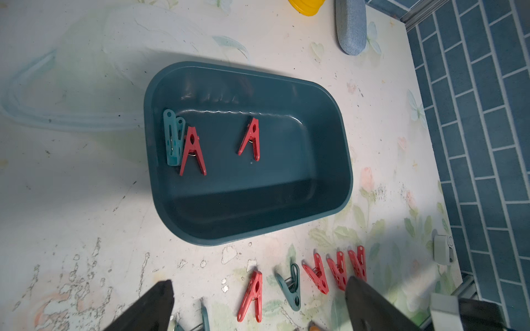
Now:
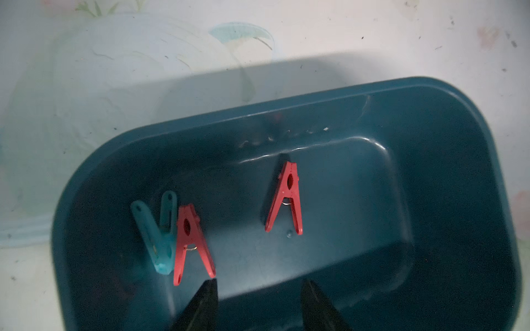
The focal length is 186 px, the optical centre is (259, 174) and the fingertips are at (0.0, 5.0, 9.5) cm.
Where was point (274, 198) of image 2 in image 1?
[244, 136]
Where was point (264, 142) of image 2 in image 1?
[240, 103]
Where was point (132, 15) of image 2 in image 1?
[165, 11]
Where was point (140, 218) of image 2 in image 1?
[167, 122]
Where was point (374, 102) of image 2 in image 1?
[297, 91]
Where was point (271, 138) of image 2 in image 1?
[244, 101]
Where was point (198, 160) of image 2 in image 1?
[202, 103]
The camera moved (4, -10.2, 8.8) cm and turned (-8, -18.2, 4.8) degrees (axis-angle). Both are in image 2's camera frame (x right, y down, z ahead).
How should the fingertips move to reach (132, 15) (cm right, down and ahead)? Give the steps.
In image 1: (165, 11)
Lens distortion: small
With the camera's turn undone = (165, 11) rotated by (8, 18.2, -4.8) degrees = (209, -11)
Parallax in x = 209 - 132 = 77 px
Pixels from centre = 209 - 259 = -50 px
Depth = (focal length × move right - pixels from centre × move ahead) / parallax = (186 × 4 - (-50) × 8.8) / 77 = (744 - (-440)) / 77 = 1184 / 77 = 15.4 cm
Right of the camera ≈ -10.6 cm
Down from the camera ≈ -12.4 cm
From the fingertips = (right, down, depth) - fingertips = (-10.6, -12.4, 15.4) - (0.0, 5.0, 9.5) = (-10.6, -17.4, 5.9) cm
Between the fingers? no
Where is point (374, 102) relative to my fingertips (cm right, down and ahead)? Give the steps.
In image 1: (297, 91)
Lens distortion: small, but non-square pixels can throw off triangulation
Estimated depth ≈ 12.2 cm
Right of the camera ≈ 7.6 cm
Down from the camera ≈ -4.5 cm
From the fingertips = (right, down, depth) - fingertips = (7.6, -4.5, 12.2) - (0.0, 5.0, 9.5) = (7.6, -9.5, 2.7) cm
Between the fingers? no
